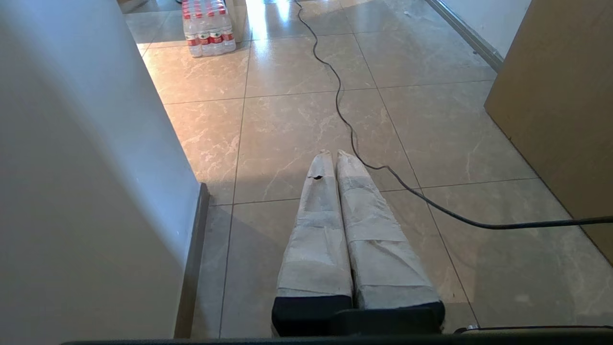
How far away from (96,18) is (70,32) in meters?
0.09

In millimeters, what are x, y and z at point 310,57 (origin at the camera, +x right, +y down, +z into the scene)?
(25, -639, 1657)

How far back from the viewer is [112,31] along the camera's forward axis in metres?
0.56

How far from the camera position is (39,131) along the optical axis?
371 mm

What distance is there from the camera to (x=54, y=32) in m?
0.41

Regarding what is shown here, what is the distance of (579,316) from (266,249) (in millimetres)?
777

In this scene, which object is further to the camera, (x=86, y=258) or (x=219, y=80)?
(x=219, y=80)

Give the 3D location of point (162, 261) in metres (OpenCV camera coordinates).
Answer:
(-0.302, 0.176, 0.654)

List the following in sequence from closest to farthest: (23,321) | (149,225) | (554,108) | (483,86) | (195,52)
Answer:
(23,321), (149,225), (554,108), (483,86), (195,52)

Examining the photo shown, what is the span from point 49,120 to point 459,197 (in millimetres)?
1007

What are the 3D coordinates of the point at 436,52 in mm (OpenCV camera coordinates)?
(692, -666, 1645)

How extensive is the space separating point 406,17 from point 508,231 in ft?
5.30

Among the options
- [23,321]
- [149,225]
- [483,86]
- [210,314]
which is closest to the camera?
[23,321]

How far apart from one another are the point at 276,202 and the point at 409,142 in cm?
55.4

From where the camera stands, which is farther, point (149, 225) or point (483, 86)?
point (483, 86)

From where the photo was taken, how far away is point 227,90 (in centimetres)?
146.1

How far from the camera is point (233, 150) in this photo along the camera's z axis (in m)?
1.17

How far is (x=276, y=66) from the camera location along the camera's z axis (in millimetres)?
1605

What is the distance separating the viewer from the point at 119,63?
566 mm

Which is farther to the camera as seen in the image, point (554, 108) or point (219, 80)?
point (219, 80)

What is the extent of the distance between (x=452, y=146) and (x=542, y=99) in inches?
11.73

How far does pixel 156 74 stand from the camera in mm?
1599

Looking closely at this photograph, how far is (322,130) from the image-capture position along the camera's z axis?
1232mm
